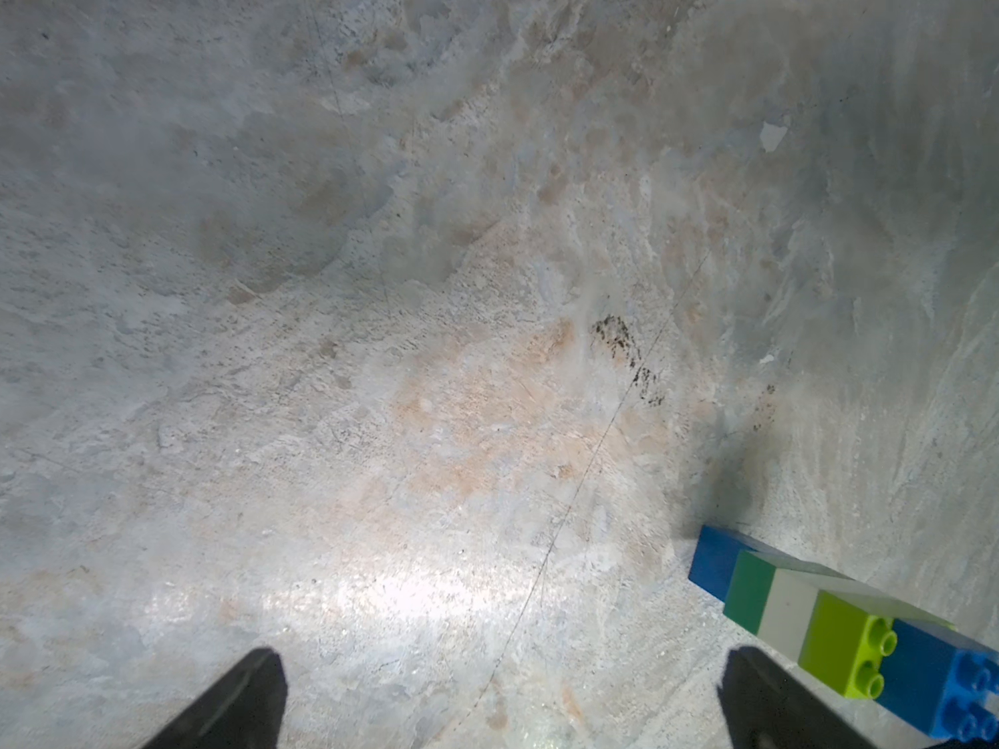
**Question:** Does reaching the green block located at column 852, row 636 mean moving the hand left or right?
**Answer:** right

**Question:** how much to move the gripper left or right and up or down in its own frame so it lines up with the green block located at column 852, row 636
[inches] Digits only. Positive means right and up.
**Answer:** 5.3, -2.5

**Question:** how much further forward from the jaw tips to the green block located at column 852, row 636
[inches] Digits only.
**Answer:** 2.2

